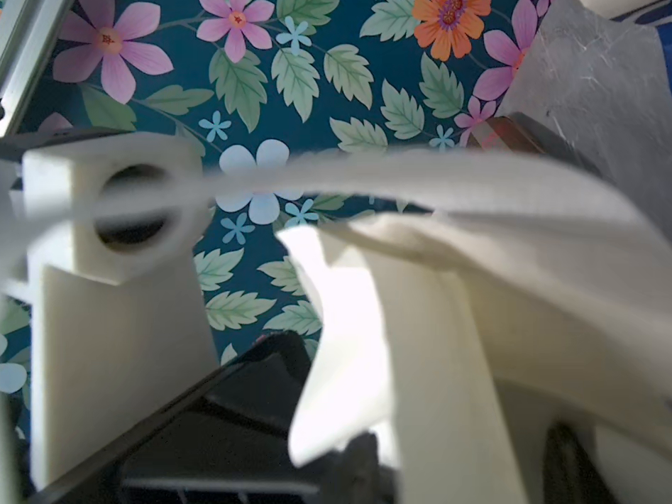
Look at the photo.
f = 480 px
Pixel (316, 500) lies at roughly 8.0 centimeters from the camera.
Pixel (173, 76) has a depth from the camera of 48.0 centimeters.
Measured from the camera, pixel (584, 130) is 36.4 centimeters away.
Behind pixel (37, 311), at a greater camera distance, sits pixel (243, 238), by 43.3 centimeters.
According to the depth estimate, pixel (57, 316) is 13.2 centimeters from the camera.
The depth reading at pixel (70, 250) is 12.9 centimeters.
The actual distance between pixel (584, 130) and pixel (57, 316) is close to 37.4 centimeters.
